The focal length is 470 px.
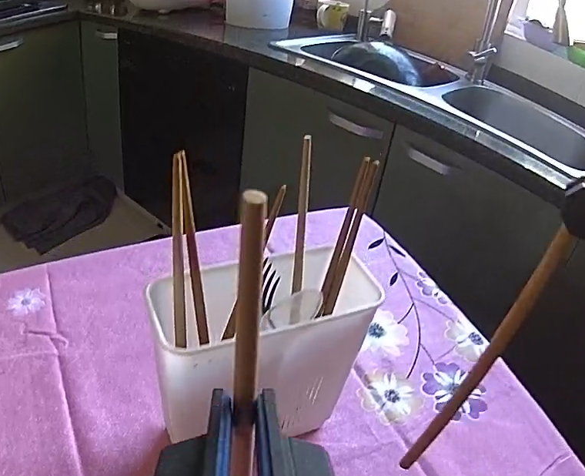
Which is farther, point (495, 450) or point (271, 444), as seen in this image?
point (495, 450)

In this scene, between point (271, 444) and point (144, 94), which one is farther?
point (144, 94)

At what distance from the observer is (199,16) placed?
1.35m

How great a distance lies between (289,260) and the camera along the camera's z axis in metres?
0.32

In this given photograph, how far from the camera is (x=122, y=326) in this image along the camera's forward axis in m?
0.44

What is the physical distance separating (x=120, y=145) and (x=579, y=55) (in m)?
1.53

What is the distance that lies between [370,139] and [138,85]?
2.807 ft

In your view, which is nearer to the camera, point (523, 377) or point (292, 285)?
point (292, 285)

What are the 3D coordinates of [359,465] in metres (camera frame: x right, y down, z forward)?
(0.061, 0.189, 0.363)

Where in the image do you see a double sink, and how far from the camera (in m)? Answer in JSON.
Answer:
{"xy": [515, 116], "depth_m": 1.069}

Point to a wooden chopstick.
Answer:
(249,278)

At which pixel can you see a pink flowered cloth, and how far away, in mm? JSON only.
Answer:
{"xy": [30, 401], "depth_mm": 355}

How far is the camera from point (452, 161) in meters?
0.83

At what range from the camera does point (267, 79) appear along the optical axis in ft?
3.46

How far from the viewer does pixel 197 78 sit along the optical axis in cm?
121.7

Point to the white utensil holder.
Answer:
(202, 385)

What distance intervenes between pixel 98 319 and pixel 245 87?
810 mm

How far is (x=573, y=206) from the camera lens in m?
0.15

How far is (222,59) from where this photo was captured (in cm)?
112.4

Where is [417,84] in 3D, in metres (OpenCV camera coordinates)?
(0.309, -0.377, 1.089)

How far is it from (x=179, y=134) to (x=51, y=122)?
65.4 cm
